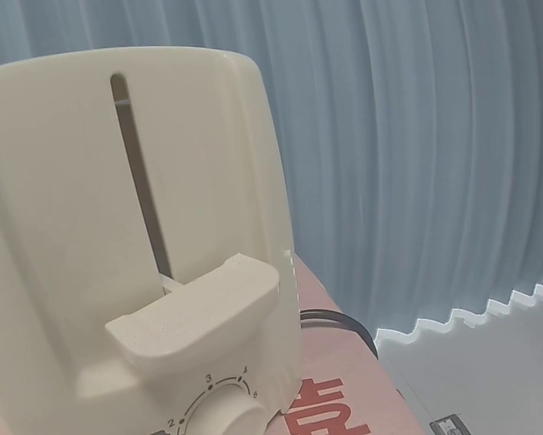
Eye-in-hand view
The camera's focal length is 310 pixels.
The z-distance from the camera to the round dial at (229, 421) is 82mm.
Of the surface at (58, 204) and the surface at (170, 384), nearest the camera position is the surface at (58, 204).
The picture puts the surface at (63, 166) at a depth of 57mm.
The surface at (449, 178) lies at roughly 1077mm from the camera.
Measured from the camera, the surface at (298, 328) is 134mm away.
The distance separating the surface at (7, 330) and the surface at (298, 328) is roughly 114mm.
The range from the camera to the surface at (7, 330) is 45mm.
